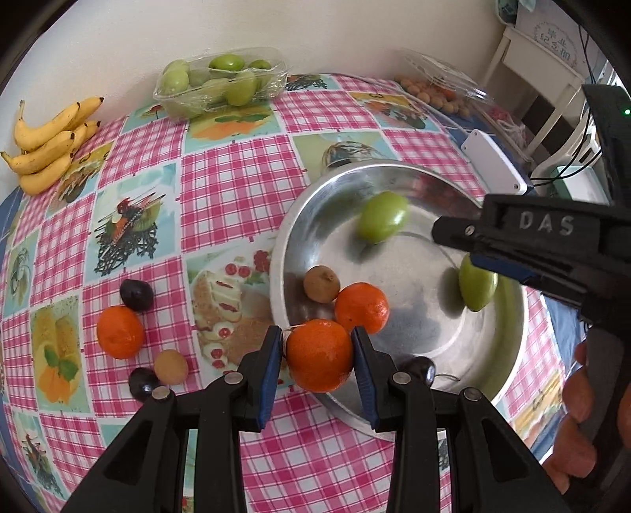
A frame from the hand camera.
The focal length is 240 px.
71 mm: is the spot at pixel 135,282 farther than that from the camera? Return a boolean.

True

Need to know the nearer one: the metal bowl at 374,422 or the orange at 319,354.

The metal bowl

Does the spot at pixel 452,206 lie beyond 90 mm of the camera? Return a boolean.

True

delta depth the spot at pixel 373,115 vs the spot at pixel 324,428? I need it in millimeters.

137 mm

